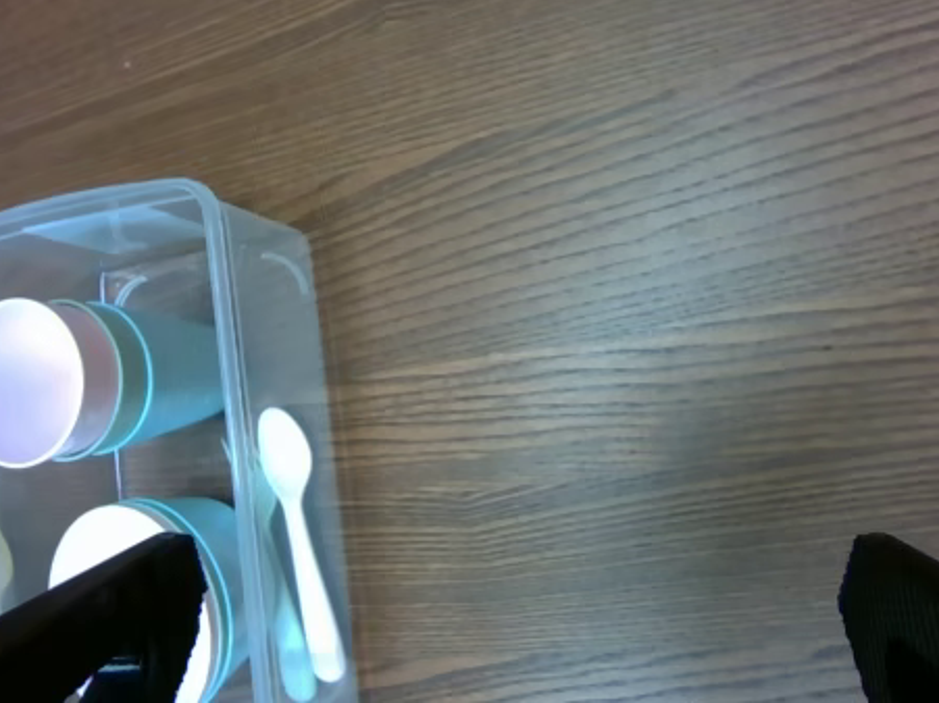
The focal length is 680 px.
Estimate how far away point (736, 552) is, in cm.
33.4
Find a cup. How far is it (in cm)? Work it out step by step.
Position in the image: (34, 373)
Opposite edges: (18, 466), (48, 307)
Size in pixels = sqrt((48 - 18)**2 + (466 - 307)**2) = 162 px
Physical size ~ 7.2 cm
Distance from the camera = focal length * physical size / size in pixels = 680 * 7.2 / 162 = 30.2 cm
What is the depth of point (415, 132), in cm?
38.5
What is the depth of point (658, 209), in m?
0.347
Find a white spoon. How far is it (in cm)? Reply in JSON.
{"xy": [284, 446], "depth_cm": 37.5}
